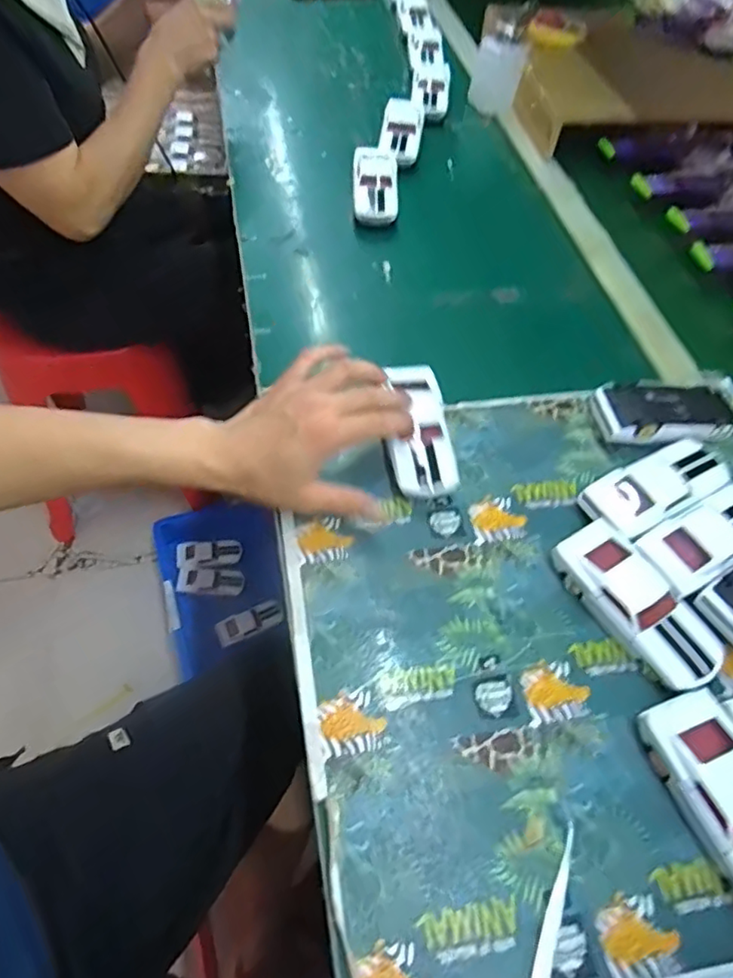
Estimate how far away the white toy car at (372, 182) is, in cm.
71.7
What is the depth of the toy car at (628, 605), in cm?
43.8
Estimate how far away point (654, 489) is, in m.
0.479
